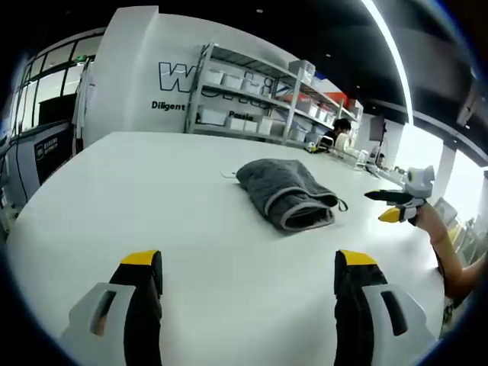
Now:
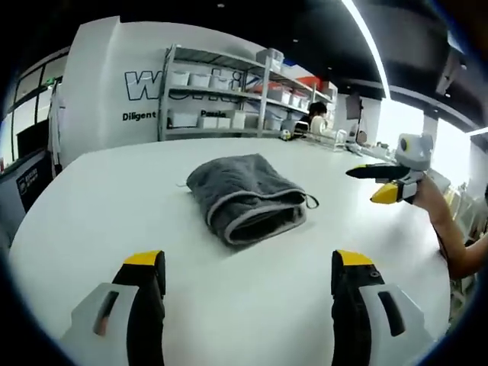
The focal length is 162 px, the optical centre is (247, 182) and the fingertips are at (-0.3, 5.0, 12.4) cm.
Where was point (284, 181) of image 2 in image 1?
[322, 186]
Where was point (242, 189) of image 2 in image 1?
[296, 185]
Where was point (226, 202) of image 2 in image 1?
[284, 193]
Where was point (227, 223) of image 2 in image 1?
[285, 210]
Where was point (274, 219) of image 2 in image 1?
[312, 216]
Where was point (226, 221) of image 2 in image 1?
[284, 208]
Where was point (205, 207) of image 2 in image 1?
[263, 196]
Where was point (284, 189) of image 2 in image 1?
[323, 192]
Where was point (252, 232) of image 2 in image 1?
[298, 223]
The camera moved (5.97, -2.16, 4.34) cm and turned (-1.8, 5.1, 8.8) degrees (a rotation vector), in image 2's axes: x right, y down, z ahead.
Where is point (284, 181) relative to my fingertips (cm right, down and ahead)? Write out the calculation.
Same point in image 1: (322, 186)
Lens distortion: too large to triangulate
Depth by eye ~ 27.8 cm
Right of the camera ~ 6.6 cm
Down from the camera ~ -0.2 cm
Offset = (right, down, depth) - fingertips = (6.6, -0.2, 27.8) - (-0.3, 5.0, 12.4) = (6.9, -5.2, 15.4) cm
Would closing now pinch that exact spot? no
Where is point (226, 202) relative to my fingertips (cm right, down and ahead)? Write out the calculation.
Same point in image 1: (284, 193)
Lens distortion: small
With the camera's turn undone = (284, 193) rotated by (1.8, -5.1, -8.8) degrees = (270, 183)
Shift in x = 270 - 226 = 44 px
Pixels from centre = 270 - 247 = 23 px
Depth = (focal length * move right - pixels from centre * move ahead) / shift = (162 * 5.97 - 23 * 4.34) / 44 = (967.14 - 99.82) / 44 = 867.32 / 44 = 19.7 cm
Right of the camera = (x - centre x) * depth / focal length = (226 - 247) * 19.7 / 162 = -2.6 cm
Down from the camera = (y - centre y) * depth / focal length = (202 - 182) * 19.7 / 162 = 2.4 cm
Offset = (right, down, depth) - fingertips = (-2.6, 2.4, 19.7) - (-0.3, 5.0, 12.4) = (-2.3, -2.6, 7.3) cm
Would closing now pinch that exact spot? no
